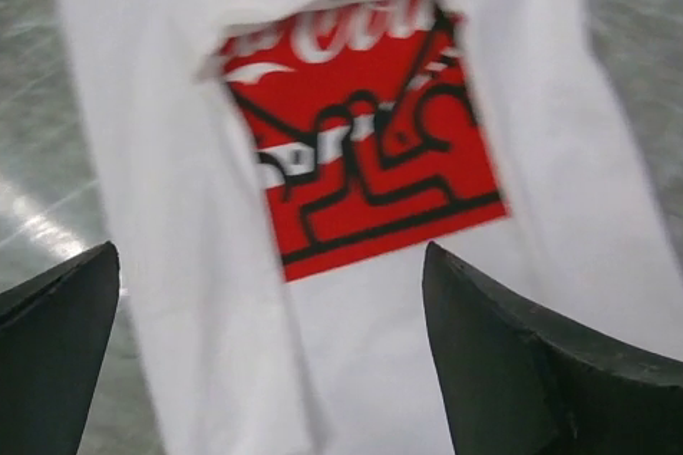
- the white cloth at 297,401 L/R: Right.
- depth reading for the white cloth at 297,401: 33 centimeters.
